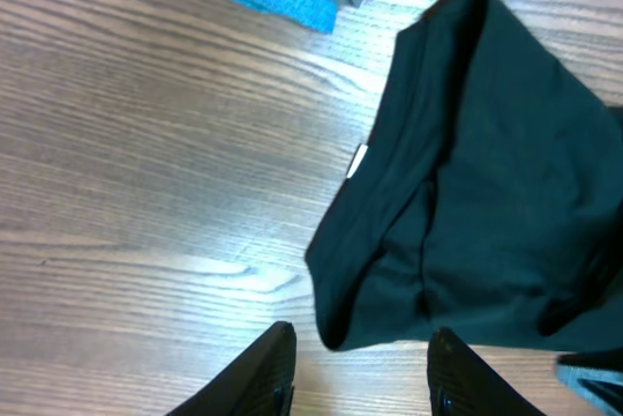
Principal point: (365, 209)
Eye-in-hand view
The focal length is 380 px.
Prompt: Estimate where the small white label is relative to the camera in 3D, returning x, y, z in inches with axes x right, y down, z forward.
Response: (-0.1, -1.7, 10.5)

